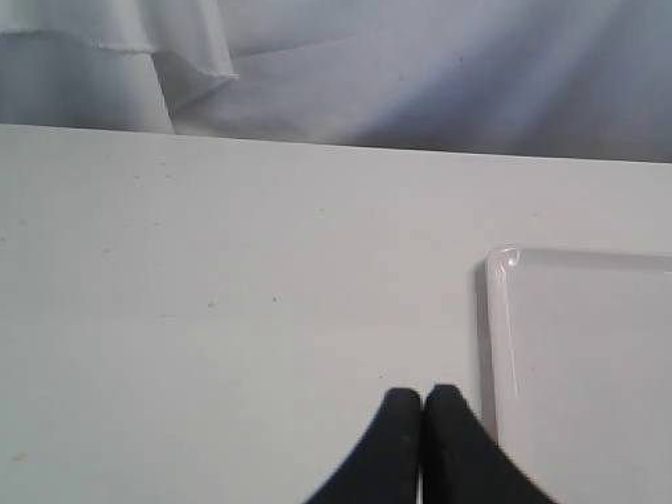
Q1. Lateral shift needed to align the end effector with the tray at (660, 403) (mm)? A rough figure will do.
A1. right 140

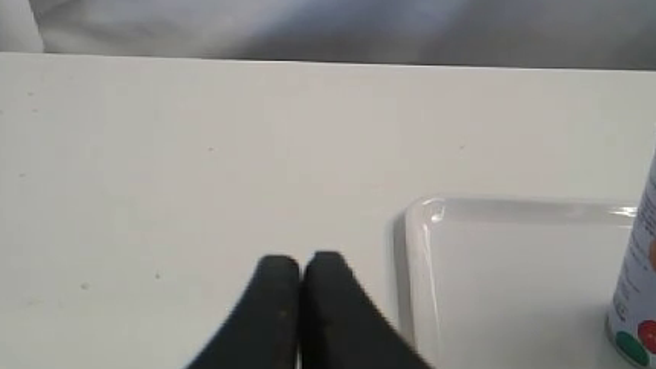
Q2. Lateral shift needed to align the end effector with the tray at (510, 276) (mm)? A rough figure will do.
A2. right 125

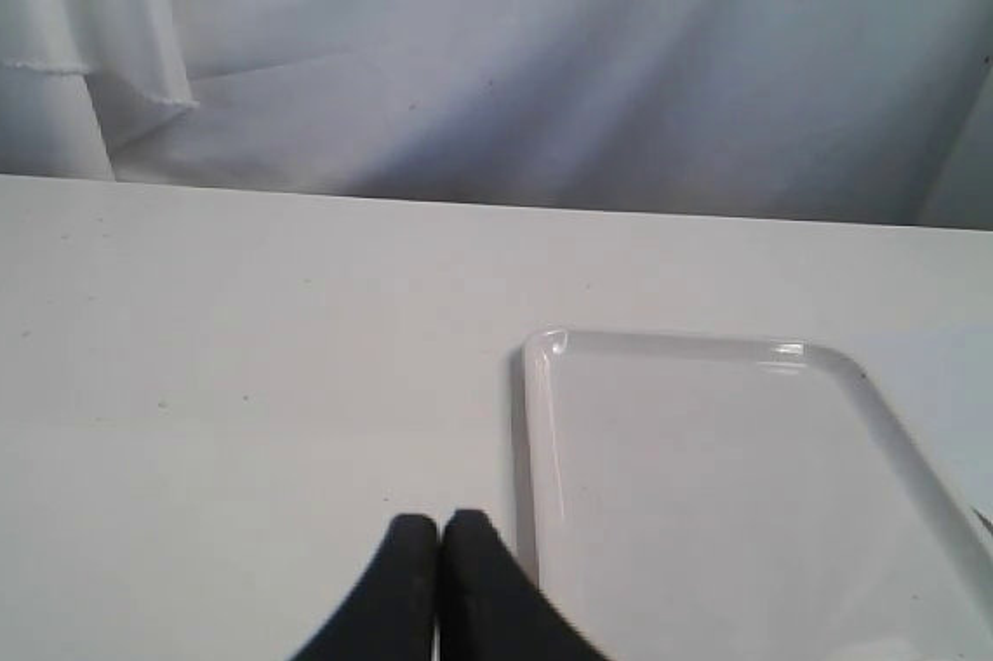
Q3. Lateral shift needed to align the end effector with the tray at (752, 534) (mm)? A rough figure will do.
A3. right 140

